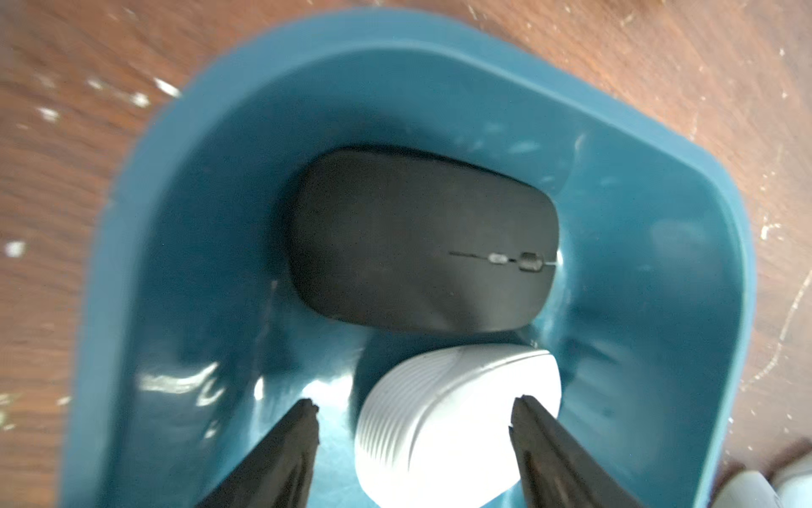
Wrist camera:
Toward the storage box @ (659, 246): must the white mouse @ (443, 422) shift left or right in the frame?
Right
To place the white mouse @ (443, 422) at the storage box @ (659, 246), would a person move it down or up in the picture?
Up
